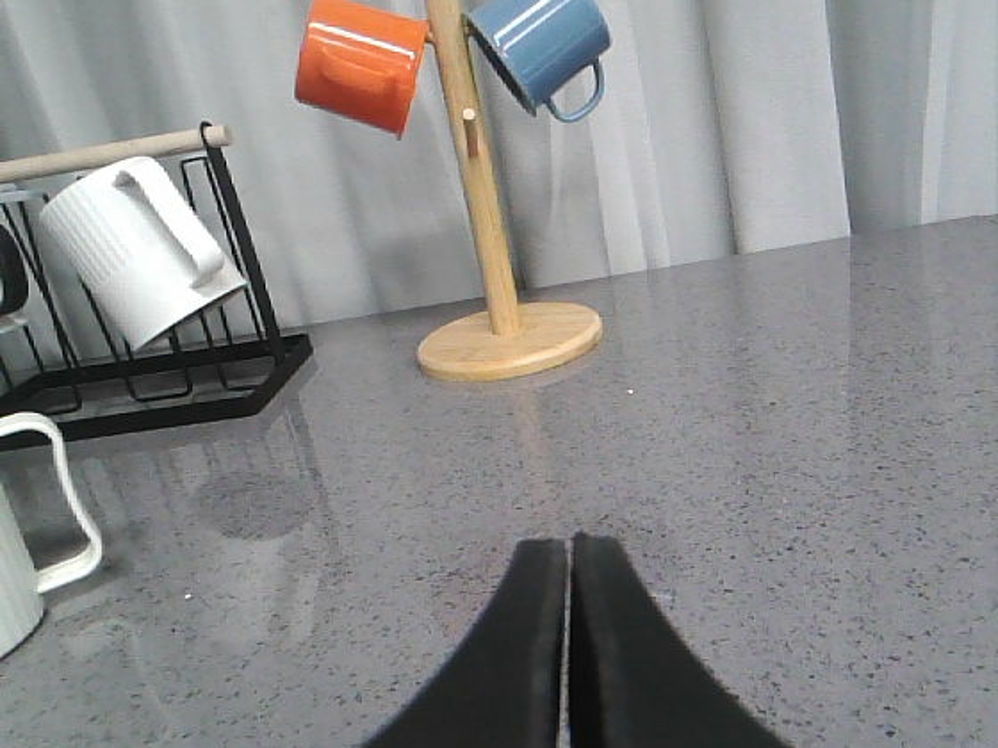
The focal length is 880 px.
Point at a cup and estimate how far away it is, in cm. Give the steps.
Location: (362, 50)
Edges: (301, 47), (416, 80)
Size in the image = √((416 − 301)² + (80 − 47)²) = 120 px
Real size ≈ 6.8 cm
Depth = focal length × real size / size in the image = 880 × 6.8 / 120 = 49.9 cm
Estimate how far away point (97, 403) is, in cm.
63.2
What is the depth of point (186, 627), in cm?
35.5
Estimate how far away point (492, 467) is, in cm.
44.9
